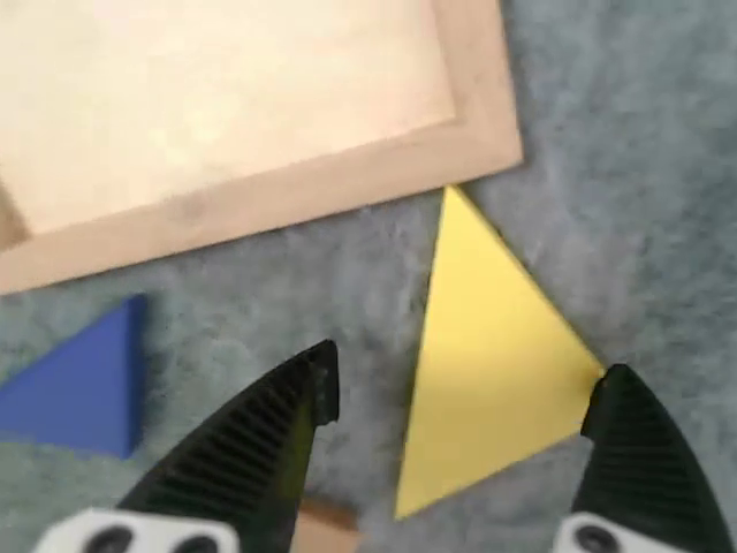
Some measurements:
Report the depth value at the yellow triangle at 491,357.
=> 13 centimetres
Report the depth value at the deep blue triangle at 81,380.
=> 13 centimetres
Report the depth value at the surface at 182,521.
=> 7 centimetres
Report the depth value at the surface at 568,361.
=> 12 centimetres
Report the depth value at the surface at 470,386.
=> 13 centimetres
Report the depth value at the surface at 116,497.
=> 16 centimetres
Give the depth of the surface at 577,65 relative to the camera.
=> 10 centimetres
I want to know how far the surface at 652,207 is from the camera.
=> 12 centimetres
